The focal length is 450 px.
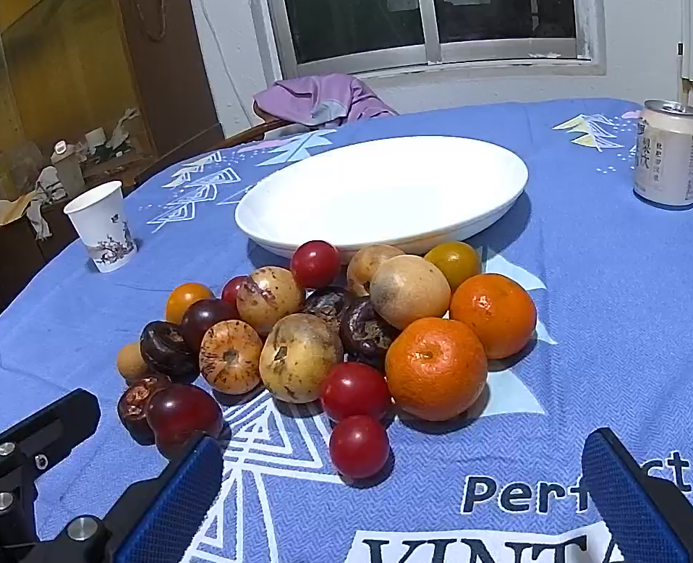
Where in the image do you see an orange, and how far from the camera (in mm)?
[436,369], 182 mm

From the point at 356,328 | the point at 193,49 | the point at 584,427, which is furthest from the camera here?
the point at 193,49

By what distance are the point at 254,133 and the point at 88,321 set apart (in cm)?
104.0

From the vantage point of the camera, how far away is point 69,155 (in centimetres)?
122.1

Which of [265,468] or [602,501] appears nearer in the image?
[602,501]

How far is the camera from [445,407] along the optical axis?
18.2 centimetres

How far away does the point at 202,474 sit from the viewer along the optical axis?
0.098 m

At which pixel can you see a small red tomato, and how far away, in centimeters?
(359,445), 17.4 centimeters

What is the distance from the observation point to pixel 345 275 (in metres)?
0.305

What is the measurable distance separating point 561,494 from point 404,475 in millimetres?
68

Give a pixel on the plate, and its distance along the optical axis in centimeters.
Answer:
(384, 194), 42.6 centimeters

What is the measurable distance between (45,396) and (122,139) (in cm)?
136.8

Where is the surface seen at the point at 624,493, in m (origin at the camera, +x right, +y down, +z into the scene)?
(0.058, 0.045, 0.074)

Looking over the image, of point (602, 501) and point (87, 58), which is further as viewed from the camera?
point (87, 58)

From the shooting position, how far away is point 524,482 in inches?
6.24

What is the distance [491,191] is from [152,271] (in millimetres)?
332

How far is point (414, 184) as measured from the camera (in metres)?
0.433

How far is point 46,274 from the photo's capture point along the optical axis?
48.2 cm

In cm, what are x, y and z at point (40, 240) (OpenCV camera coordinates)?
(-110.4, -16.1, 132.1)

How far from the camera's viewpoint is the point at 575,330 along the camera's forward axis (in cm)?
22.6
